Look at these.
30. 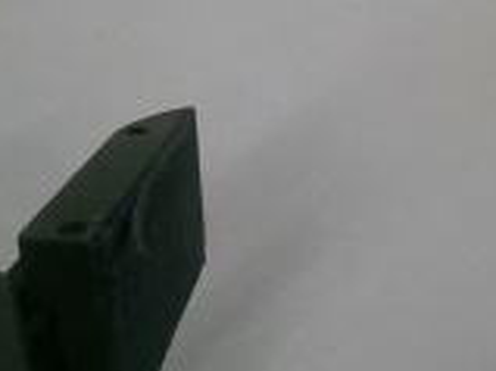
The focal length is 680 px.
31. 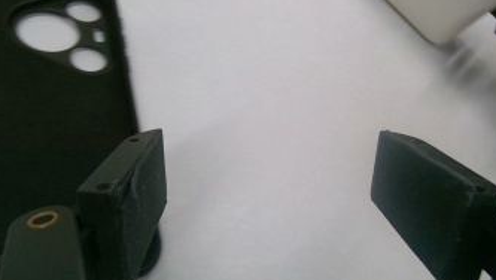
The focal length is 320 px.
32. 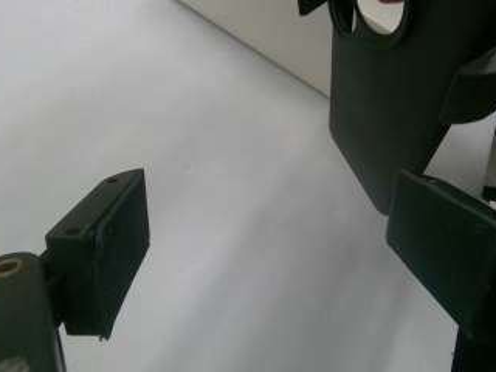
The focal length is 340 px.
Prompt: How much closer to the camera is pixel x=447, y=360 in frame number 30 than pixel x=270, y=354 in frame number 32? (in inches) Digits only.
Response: 2.5

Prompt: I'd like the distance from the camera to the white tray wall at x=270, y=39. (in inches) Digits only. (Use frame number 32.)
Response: 13.4

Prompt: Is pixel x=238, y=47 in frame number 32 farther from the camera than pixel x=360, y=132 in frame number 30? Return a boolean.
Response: true

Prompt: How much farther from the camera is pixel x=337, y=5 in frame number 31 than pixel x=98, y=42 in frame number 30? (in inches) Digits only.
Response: 5.8

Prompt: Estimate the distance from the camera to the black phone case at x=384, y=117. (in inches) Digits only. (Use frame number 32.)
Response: 6.4

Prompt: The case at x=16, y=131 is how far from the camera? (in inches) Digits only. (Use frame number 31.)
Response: 5.4

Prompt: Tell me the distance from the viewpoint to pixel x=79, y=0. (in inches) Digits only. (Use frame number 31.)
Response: 7.4

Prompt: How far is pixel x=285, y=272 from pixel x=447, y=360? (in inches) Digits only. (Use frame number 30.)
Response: 1.7

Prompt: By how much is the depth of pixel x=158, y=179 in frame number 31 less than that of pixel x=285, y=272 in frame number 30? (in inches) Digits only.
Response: 2.5

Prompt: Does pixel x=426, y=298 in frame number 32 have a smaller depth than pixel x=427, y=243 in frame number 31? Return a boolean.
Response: false

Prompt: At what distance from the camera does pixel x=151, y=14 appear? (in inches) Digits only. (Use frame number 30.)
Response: 7.1

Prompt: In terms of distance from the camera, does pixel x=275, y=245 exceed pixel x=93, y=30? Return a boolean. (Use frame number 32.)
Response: false

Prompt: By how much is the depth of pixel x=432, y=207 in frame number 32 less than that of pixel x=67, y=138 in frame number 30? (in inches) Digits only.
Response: 2.9

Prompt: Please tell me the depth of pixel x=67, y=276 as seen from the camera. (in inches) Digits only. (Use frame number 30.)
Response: 2.8

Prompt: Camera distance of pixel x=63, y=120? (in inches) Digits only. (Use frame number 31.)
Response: 5.9

